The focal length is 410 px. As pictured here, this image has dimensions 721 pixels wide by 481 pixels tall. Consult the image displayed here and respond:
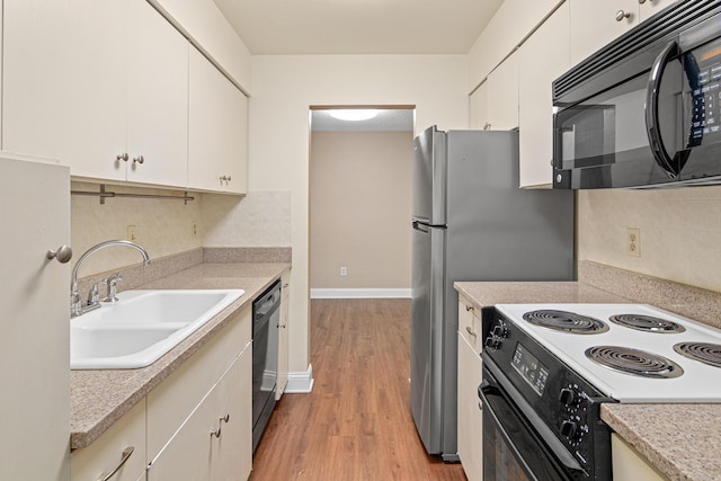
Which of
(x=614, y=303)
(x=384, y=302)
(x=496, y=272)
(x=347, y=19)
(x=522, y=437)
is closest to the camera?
(x=522, y=437)

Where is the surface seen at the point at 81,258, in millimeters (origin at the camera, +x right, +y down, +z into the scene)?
(-1008, 65, 1494)

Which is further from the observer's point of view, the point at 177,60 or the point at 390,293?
the point at 390,293

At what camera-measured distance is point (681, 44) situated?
88cm

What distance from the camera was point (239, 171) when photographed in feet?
9.15

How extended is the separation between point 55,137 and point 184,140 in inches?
33.7

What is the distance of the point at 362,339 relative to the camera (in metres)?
4.23

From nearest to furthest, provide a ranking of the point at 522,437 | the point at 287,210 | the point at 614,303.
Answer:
1. the point at 522,437
2. the point at 614,303
3. the point at 287,210

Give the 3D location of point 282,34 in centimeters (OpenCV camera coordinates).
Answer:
(-50, -131, 263)

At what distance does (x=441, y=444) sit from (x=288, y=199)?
1.85 meters

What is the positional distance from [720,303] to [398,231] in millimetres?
4798

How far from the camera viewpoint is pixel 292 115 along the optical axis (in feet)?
9.75

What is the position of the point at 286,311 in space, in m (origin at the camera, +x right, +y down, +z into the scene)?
(-0.52, 0.50, 2.92)

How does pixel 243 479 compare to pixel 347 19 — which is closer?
pixel 243 479

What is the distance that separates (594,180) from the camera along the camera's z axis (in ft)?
4.04

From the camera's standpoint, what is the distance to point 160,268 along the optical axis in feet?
7.57

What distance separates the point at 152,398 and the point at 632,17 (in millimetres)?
1661

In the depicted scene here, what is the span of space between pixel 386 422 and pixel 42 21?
244cm

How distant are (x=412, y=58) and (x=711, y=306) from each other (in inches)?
92.2

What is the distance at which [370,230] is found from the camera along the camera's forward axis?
6.04m

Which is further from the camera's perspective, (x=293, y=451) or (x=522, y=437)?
(x=293, y=451)

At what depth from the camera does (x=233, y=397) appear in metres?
1.66

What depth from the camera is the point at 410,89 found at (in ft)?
9.66
